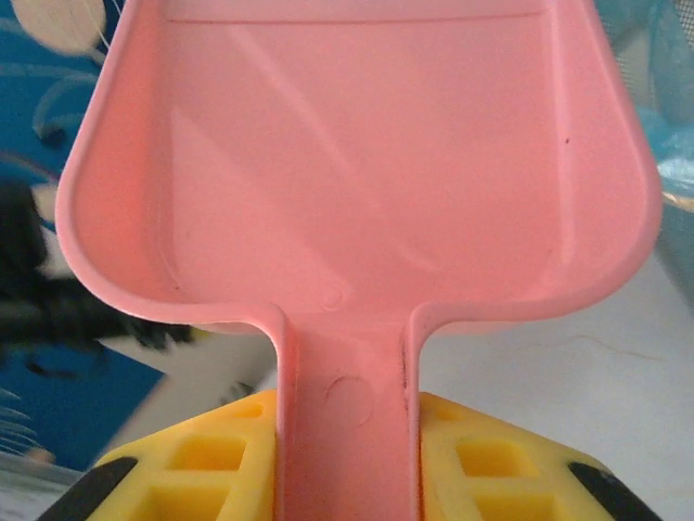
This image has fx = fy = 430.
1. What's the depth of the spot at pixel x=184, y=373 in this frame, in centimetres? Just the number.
77.4
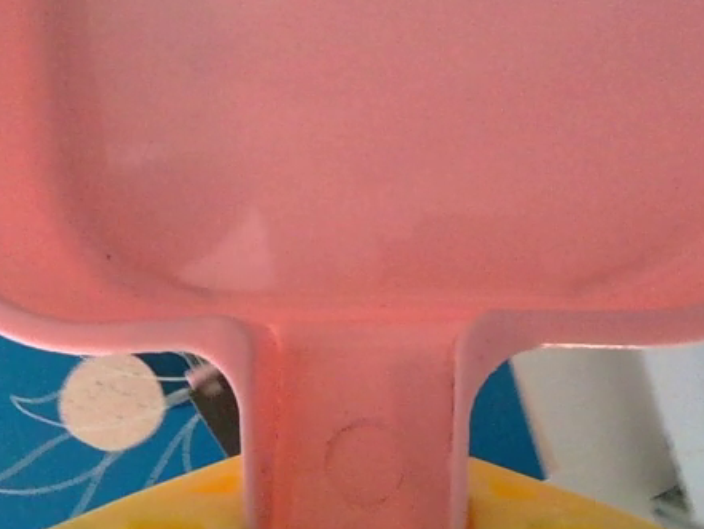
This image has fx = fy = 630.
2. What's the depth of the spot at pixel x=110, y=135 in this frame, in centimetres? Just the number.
11.7
